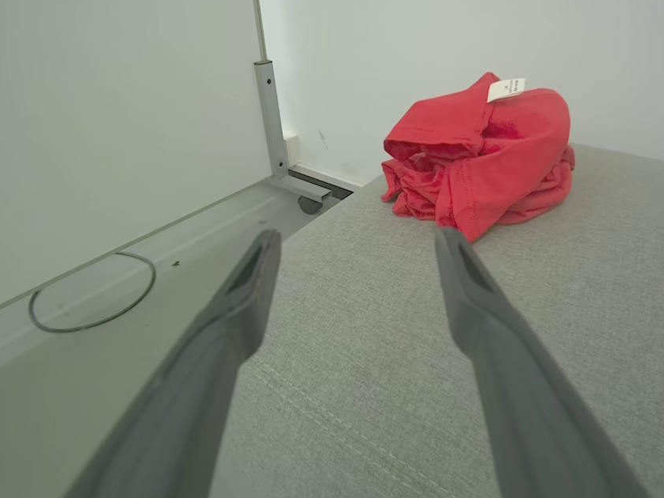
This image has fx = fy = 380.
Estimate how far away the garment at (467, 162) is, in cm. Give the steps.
True span ~ 18.0 cm
Edges: (382, 198), (569, 121)
Apparent span = sqrt((569 - 382)**2 + (198 - 121)**2) = 202 px
Distance from the camera = focal length * true span / apparent span = 380 * 18.0 / 202 = 33.9 cm
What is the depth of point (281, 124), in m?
1.097
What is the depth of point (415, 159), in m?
0.363
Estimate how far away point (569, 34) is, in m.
0.616
